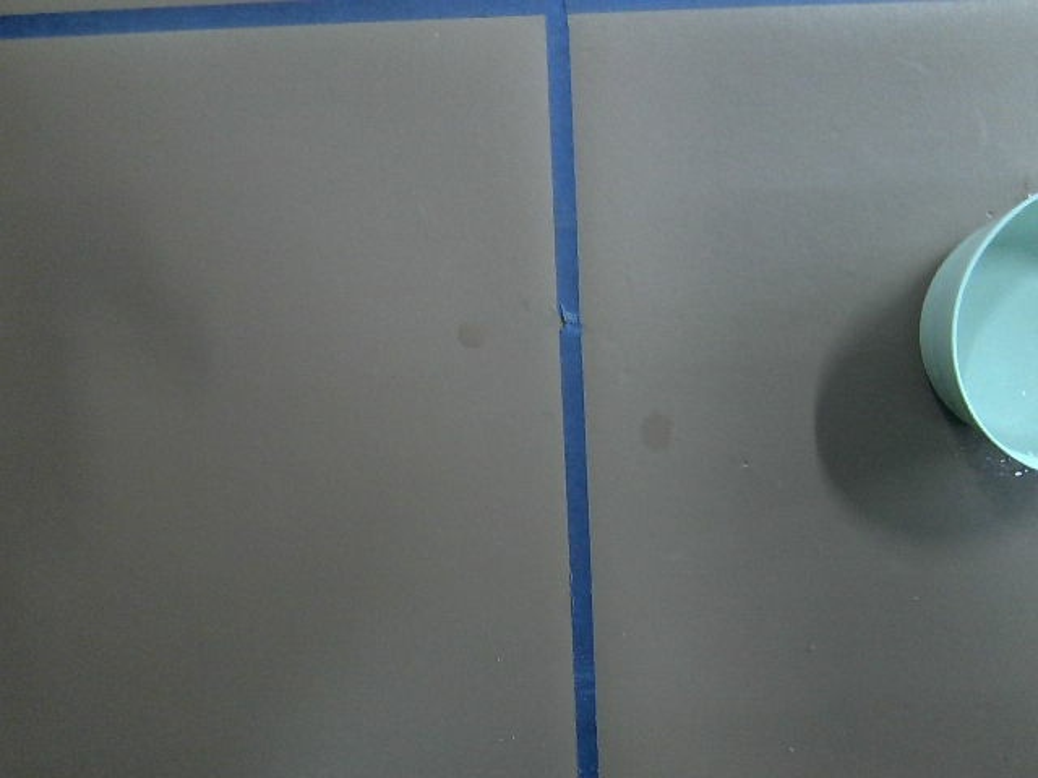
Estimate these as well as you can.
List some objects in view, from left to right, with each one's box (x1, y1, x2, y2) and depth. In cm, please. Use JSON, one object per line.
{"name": "blue tape", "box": [545, 0, 598, 778], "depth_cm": 31.8}
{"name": "light green bowl", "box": [920, 196, 1038, 468], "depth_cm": 32.7}

